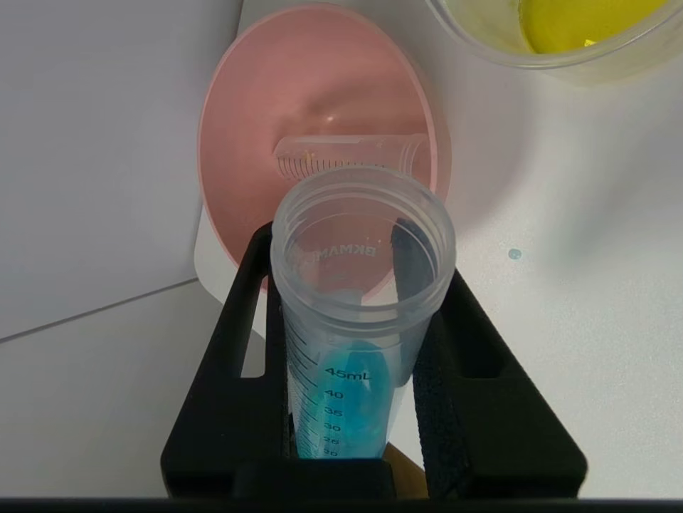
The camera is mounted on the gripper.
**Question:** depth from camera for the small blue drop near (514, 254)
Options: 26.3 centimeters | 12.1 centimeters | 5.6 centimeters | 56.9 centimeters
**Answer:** 26.3 centimeters

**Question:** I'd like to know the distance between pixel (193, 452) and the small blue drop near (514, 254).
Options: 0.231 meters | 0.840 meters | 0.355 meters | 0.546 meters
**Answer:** 0.231 meters

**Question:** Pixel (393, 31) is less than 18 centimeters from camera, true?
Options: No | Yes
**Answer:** No

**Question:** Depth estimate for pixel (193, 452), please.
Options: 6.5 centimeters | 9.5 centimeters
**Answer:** 6.5 centimeters

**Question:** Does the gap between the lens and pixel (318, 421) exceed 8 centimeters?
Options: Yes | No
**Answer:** Yes

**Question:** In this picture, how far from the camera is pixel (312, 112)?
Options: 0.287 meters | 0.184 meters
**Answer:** 0.287 meters

